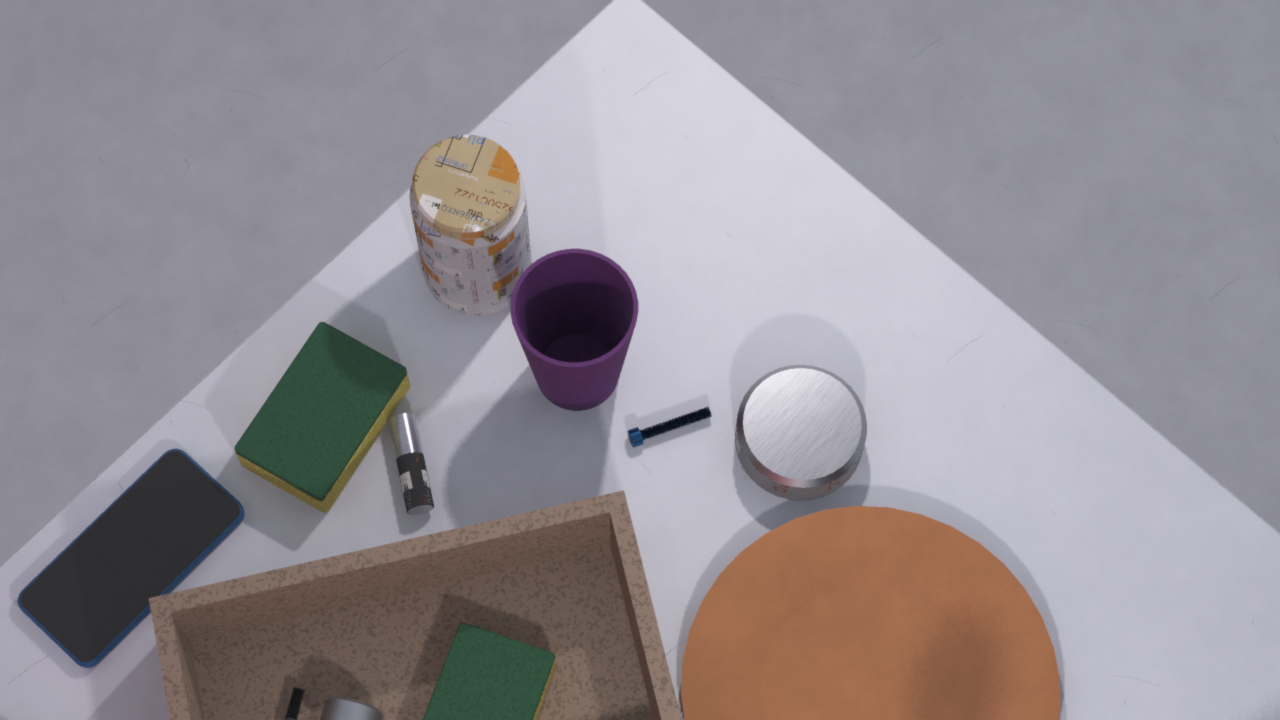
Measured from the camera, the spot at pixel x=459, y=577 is 1.59 m away.
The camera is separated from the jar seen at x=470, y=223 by 1.54 m.
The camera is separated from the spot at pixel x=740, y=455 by 1.61 m.
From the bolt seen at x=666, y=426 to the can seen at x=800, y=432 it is 0.09 m.
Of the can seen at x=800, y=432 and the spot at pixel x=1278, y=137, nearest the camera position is the can seen at x=800, y=432.
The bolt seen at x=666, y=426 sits 1.63 m from the camera.
